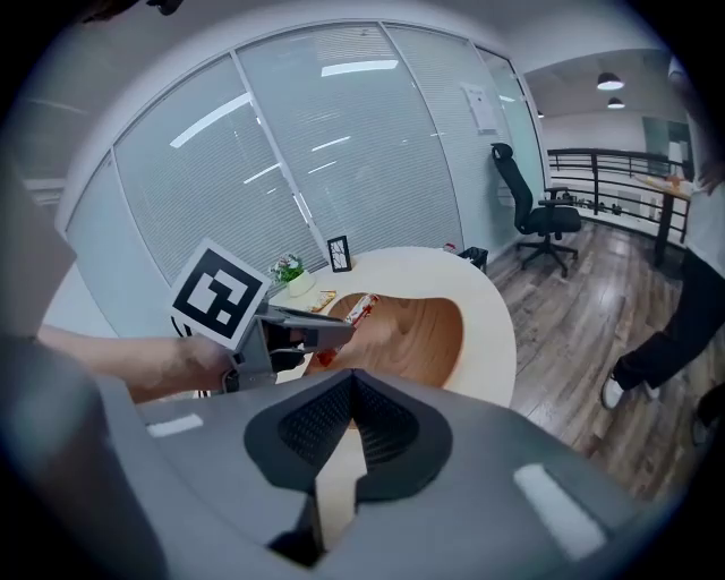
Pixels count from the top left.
### I'm wondering how far the spot at (359, 145) is from the spot at (356, 337).
A) 42.2 in B) 80.2 in
A

### Check if the spot at (359, 145) is closer to camera than the spot at (479, 150).
A) Yes B) No
A

### Pick the nearer of the spot at (356, 337) and the spot at (255, 293).
A) the spot at (356, 337) B) the spot at (255, 293)
B

### Is the spot at (399, 270) located more distant from the camera compared to the spot at (492, 313)?
A) Yes B) No
A

### Looking at this photo, what's the depth of the spot at (479, 205)?
A) 135.1 in B) 80.6 in C) 48.1 in D) 226.4 in
C

